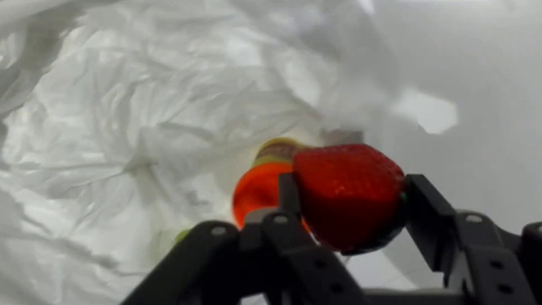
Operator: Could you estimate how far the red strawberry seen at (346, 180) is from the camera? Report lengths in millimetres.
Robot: Its depth is about 147 millimetres.
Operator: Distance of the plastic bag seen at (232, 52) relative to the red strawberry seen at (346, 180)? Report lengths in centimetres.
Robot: About 12.3 centimetres.
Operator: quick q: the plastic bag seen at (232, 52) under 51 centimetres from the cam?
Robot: yes
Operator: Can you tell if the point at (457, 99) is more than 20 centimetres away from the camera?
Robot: yes
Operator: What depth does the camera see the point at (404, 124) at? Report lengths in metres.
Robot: The point at (404, 124) sits about 0.262 metres away.
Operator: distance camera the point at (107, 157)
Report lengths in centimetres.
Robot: The point at (107, 157) sits about 27.4 centimetres away.
